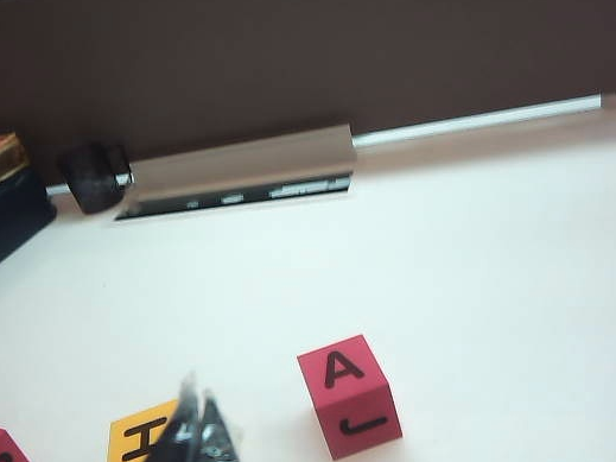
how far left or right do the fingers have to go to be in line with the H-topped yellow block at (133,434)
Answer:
That's 0.074 m to the left.
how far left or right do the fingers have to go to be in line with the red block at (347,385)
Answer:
That's 0.067 m to the right.
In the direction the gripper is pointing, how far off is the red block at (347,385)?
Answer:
Approx. 0.173 m.
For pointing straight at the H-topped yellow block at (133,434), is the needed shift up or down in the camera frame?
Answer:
Down.
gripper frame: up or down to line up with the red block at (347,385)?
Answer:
You'd move down.
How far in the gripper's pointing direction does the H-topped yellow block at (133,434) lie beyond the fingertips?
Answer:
Looks like 0.167 m.
